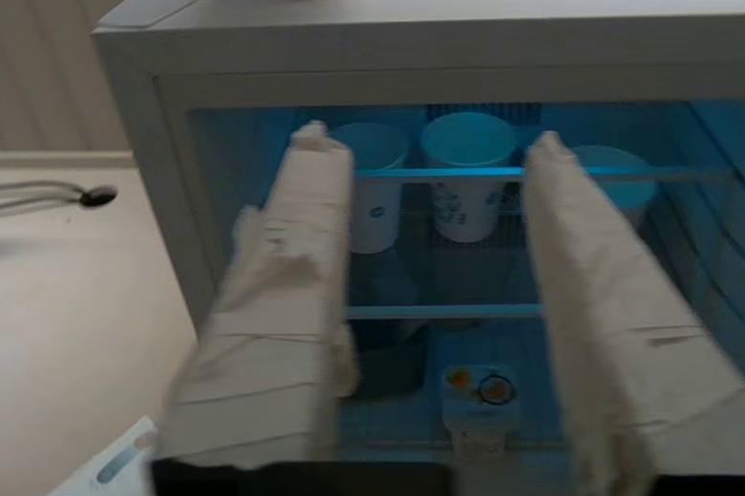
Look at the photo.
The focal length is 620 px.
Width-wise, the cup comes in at 63 millimeters.
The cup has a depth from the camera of 501 millimeters.
